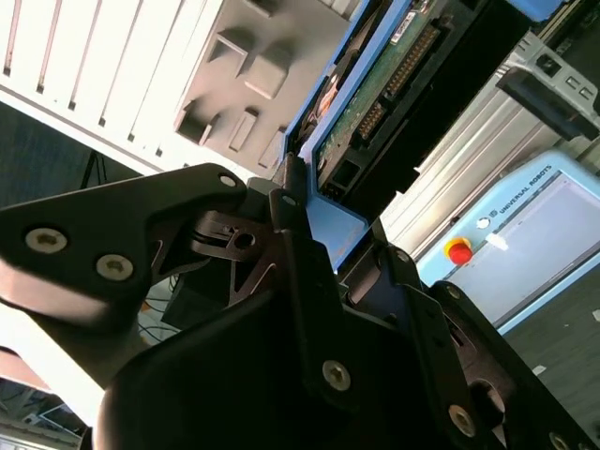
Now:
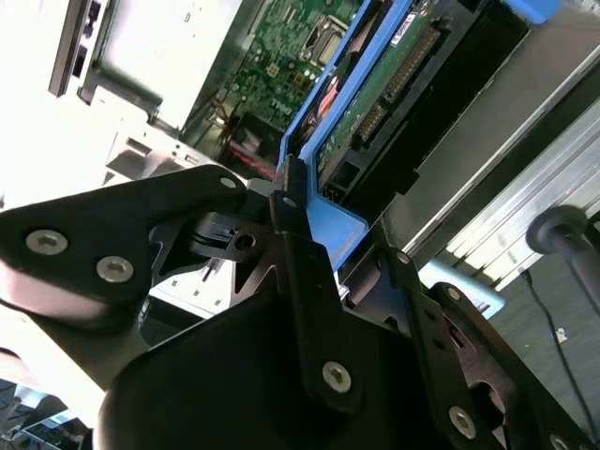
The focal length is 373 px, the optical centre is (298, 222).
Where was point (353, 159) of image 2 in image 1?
moved
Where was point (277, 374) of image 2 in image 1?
on the gripper
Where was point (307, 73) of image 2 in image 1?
out of view
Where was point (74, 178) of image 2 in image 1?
[162, 66]
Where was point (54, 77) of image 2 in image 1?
out of view
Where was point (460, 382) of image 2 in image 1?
on the gripper
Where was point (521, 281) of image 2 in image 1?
hidden
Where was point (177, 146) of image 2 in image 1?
out of view
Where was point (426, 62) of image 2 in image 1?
moved
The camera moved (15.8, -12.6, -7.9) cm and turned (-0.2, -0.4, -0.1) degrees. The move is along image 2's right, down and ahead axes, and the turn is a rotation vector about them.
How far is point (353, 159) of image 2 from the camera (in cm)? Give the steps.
In image 1: it moved, so can't triangulate
Depth by eye ~ 13.1 cm
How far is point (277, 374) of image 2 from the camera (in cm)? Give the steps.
In image 1: it moves with the camera, so can't triangulate
Depth by eye ~ 6.9 cm
